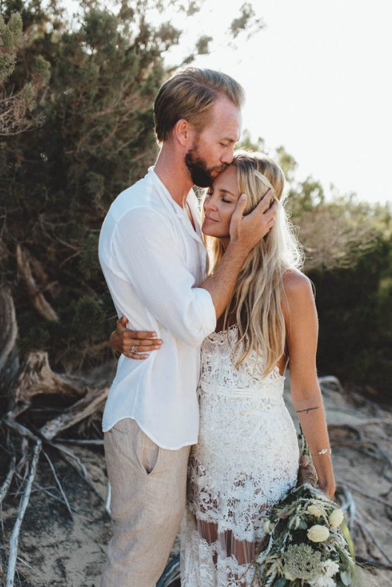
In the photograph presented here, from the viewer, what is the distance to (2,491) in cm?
371

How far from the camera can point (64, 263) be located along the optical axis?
16.4ft

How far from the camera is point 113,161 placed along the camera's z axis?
4725 millimetres

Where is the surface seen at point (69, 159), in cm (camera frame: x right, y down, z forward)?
(-94, -100, 468)

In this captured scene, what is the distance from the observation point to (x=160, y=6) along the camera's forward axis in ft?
17.3

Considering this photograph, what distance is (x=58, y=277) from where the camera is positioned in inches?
207

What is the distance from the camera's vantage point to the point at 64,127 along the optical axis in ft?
15.0

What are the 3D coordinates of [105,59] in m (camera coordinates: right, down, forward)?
(-0.68, -1.76, 4.73)

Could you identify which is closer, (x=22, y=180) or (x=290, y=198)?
(x=22, y=180)

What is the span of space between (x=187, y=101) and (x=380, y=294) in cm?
509

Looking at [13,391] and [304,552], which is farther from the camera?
[13,391]

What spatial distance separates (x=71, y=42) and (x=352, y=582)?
3950 millimetres

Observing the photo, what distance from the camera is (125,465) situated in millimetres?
2431

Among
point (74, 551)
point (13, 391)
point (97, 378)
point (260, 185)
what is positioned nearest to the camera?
point (260, 185)

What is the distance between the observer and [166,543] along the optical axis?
2455 mm

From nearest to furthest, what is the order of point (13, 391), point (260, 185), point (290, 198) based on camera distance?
point (260, 185)
point (13, 391)
point (290, 198)

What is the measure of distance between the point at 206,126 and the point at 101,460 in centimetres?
288

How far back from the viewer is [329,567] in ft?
6.99

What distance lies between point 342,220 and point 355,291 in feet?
3.68

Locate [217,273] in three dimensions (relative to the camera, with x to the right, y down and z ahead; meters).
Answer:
(0.08, -0.08, 2.36)

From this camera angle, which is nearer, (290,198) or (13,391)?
(13,391)

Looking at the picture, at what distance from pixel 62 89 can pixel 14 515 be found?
9.47 feet

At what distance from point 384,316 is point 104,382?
377cm
